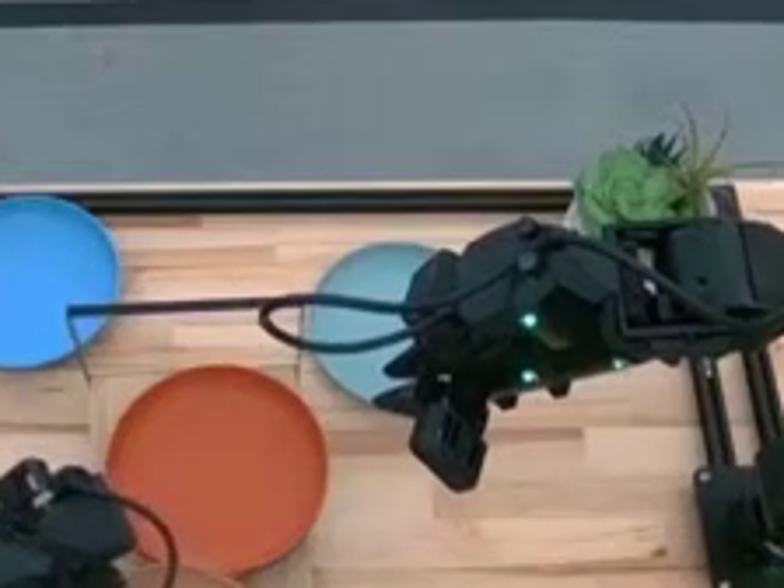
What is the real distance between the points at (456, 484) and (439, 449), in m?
0.035
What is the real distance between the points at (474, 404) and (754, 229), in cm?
20.0
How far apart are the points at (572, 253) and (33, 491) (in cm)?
44.3
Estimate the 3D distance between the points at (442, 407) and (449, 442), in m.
0.024
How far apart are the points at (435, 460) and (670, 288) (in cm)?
17.4
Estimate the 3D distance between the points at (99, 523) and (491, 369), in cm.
29.1
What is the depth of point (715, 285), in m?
0.614
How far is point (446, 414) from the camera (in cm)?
70.4
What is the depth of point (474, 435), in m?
0.716
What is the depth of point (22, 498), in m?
0.845
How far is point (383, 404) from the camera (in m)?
0.803
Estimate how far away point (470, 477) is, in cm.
70.8
